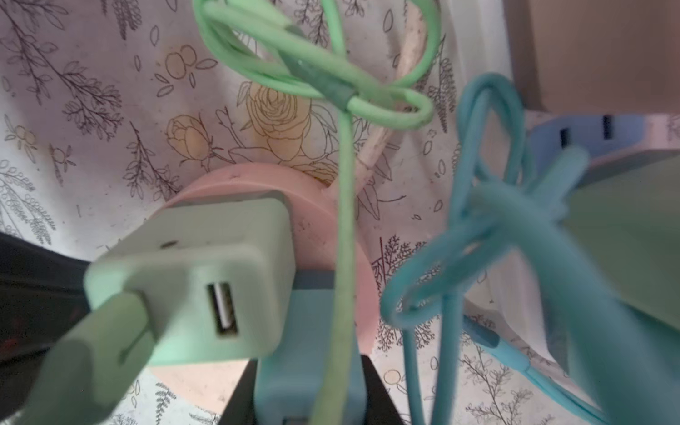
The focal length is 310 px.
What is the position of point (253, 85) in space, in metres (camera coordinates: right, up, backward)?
(-0.034, 0.047, -0.116)

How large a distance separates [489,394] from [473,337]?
4.7cm

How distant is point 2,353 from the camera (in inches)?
2.28

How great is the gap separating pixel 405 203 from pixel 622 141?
0.070 m

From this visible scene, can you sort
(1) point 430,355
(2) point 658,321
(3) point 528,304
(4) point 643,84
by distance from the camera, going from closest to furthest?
(4) point 643,84 → (2) point 658,321 → (3) point 528,304 → (1) point 430,355

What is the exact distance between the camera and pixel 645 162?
94 mm

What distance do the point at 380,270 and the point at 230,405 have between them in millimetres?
89

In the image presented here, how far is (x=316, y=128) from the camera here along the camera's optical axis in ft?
0.403

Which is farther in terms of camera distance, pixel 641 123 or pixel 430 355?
pixel 430 355

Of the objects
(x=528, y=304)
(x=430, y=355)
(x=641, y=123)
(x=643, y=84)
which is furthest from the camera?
(x=430, y=355)

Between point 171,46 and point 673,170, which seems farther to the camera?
point 171,46

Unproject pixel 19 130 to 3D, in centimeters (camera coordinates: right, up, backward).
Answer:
(-13.4, 3.2, -11.4)

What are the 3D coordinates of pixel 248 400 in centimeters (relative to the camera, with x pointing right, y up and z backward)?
(-2.2, -4.3, -7.4)

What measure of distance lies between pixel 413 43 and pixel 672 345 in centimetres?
10.5

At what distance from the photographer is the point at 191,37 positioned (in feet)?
0.355

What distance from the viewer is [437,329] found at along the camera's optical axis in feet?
0.524

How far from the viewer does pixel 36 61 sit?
106 millimetres

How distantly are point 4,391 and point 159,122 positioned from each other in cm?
9.1

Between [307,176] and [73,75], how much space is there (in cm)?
10.0

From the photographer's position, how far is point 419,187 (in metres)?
0.134

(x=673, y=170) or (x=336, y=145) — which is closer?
(x=673, y=170)

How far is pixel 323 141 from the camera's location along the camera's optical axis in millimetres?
125

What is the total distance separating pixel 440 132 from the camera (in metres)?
0.127
